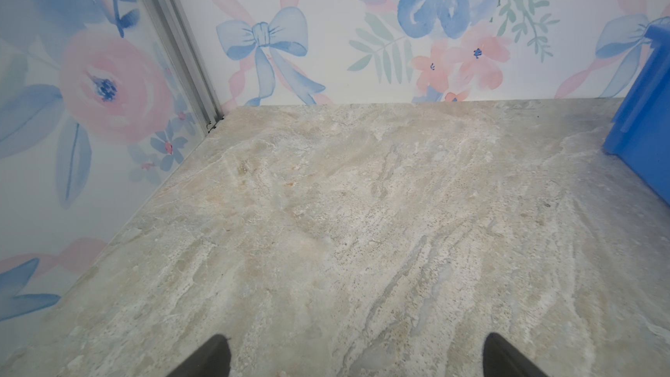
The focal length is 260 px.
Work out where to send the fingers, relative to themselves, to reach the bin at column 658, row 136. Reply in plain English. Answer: The hand-frame displacement from the fingertips to the bin is 27.1 centimetres to the right, 2.5 centimetres up and 16.9 centimetres forward.
